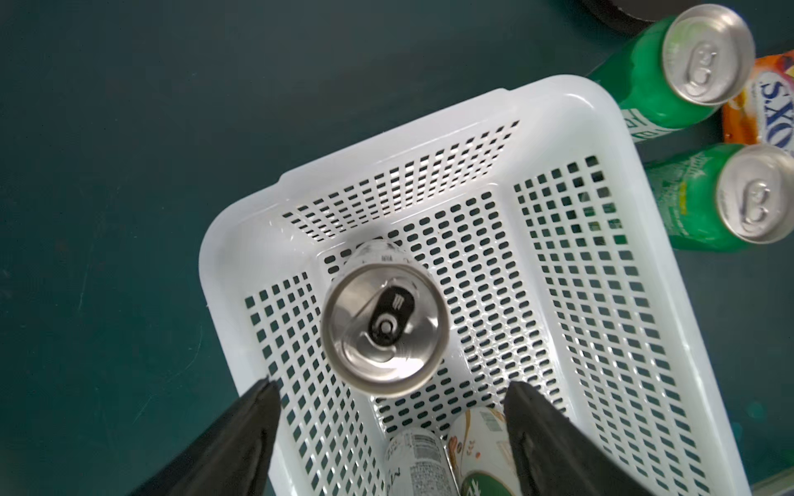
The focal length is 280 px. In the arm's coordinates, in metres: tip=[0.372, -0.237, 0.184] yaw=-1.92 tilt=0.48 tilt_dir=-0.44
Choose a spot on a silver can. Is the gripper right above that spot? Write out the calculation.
Silver can: pixel (384, 326)
Spot straight below the gripper: (391, 369)
Gap right in the picture ≈ -0.003 m
Gap up in the picture ≈ 0.017 m
Picture right, in the arm's axes = (cos(yaw), sin(yaw)) = (cos(-1.92), sin(-1.92)) = (-0.342, -0.940)
Picture up, in the arm's axes = (-sin(yaw), cos(yaw)) = (0.940, -0.342)
Move = gap right × picture right + gap up × picture up = -0.003 × (-0.342, -0.940) + 0.017 × (0.940, -0.342) = (0.017, -0.003) m
Goal = tip + move = (0.372, -0.237) + (0.017, -0.003) = (0.389, -0.240) m
Length of the move = √(0.017² + (-0.003)²) = 0.017 m
Lined up (within 0.02 m)? 0.017 < 0.02, so yes
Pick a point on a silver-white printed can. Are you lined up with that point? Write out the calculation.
Silver-white printed can: pixel (417, 467)
Spot straight below the gripper: (391, 369)
Gap right in the picture ≈ 0.024 m
Gap up in the picture ≈ -0.113 m
Picture right, in the arm's axes = (cos(yaw), sin(yaw)) = (cos(-1.92), sin(-1.92)) = (-0.342, -0.940)
Picture up, in the arm's axes = (-sin(yaw), cos(yaw)) = (0.940, -0.342)
Move = gap right × picture right + gap up × picture up = 0.024 × (-0.342, -0.940) + (-0.113) × (0.940, -0.342) = (-0.114, 0.016) m
Goal = tip + move = (0.372, -0.237) + (-0.114, 0.016) = (0.258, -0.221) m
Length of the move = √((-0.114)² + 0.016²) = 0.115 m
Lined up (within 0.02 m)? 0.115 ≥ 0.02, so no
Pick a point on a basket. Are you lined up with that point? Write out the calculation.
Basket: pixel (505, 188)
Spot straight below the gripper: (391, 369)
Gap right in the picture ≈ 0.110 m
Gap up in the picture ≈ 0.096 m
Picture right, in the arm's axes = (cos(yaw), sin(yaw)) = (cos(-1.92), sin(-1.92)) = (-0.342, -0.940)
Picture up, in the arm's axes = (-sin(yaw), cos(yaw)) = (0.940, -0.342)
Move = gap right × picture right + gap up × picture up = 0.110 × (-0.342, -0.940) + 0.096 × (0.940, -0.342) = (0.053, -0.136) m
Goal = tip + move = (0.372, -0.237) + (0.053, -0.136) = (0.425, -0.373) m
Length of the move = √(0.053² + (-0.136)²) = 0.146 m
Lined up (within 0.02 m)? 0.146 ≥ 0.02, so no
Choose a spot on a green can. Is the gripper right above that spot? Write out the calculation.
Green can: pixel (682, 67)
Spot straight below the gripper: (391, 369)
Gap right in the picture ≈ 0.158 m
Gap up in the picture ≈ 0.138 m
Picture right, in the arm's axes = (cos(yaw), sin(yaw)) = (cos(-1.92), sin(-1.92)) = (-0.342, -0.940)
Picture up, in the arm's axes = (-sin(yaw), cos(yaw)) = (0.940, -0.342)
Move = gap right × picture right + gap up × picture up = 0.158 × (-0.342, -0.940) + 0.138 × (0.940, -0.342) = (0.076, -0.196) m
Goal = tip + move = (0.372, -0.237) + (0.076, -0.196) = (0.448, -0.433) m
Length of the move = √(0.076² + (-0.196)²) = 0.210 m
Lined up (within 0.02 m)? 0.210 ≥ 0.02, so no
